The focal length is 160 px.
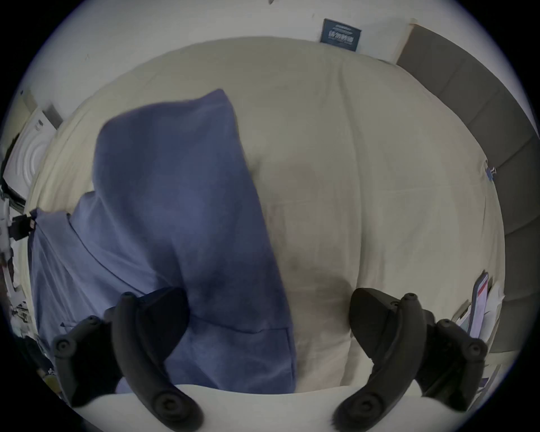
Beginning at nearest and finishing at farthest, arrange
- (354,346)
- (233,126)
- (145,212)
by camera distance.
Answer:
(354,346) < (145,212) < (233,126)

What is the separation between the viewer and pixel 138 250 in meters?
0.090

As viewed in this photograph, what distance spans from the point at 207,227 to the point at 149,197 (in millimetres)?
61

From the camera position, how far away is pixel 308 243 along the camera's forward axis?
0.093 meters

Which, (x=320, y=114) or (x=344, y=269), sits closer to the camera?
(x=344, y=269)

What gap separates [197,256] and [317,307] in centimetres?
7.9

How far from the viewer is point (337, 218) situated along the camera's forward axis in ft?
0.319

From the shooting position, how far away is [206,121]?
0.125m

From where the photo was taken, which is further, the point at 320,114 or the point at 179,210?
the point at 320,114

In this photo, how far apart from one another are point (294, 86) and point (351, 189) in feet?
0.463

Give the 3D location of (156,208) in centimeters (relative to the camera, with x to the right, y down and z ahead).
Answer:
(-8.6, -0.6, 10.2)

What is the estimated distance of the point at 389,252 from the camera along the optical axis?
9.0 centimetres

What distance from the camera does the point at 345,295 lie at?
83 millimetres

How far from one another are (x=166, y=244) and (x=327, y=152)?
0.138 metres

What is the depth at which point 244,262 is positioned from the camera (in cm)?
9.0

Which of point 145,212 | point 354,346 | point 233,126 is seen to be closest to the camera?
point 354,346

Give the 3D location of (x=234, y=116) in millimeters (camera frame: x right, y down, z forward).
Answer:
(-33, -93, 127)

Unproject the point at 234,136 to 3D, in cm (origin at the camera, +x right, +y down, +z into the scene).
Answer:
(-2.9, -6.5, 11.8)

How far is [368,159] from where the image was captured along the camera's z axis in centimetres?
11.2

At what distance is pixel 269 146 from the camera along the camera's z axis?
11.4 cm

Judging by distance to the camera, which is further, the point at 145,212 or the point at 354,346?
the point at 145,212

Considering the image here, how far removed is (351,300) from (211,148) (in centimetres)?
14.7

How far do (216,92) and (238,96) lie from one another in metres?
0.034
